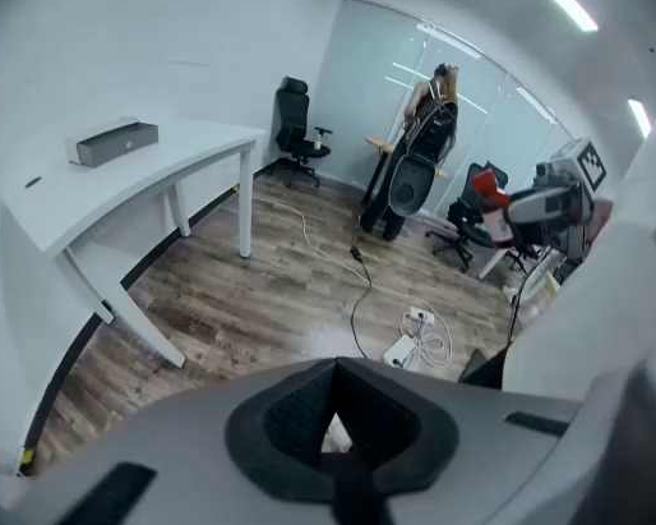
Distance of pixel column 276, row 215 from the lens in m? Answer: About 1.59 m from the camera.
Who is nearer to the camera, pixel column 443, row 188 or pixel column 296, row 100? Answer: Pixel column 296, row 100 is closer to the camera.
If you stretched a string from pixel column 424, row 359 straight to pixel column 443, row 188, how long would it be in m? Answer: About 2.25 m.
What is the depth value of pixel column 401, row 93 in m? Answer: Estimated at 1.71 m.
